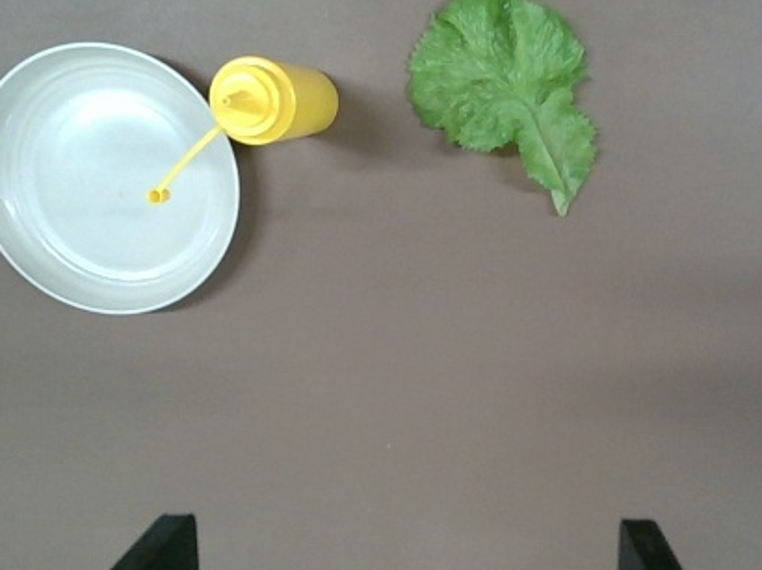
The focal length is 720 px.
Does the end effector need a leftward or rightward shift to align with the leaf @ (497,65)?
right
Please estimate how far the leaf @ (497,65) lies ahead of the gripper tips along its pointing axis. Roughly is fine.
37 cm
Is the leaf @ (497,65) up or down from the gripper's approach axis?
up
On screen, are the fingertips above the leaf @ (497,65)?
no
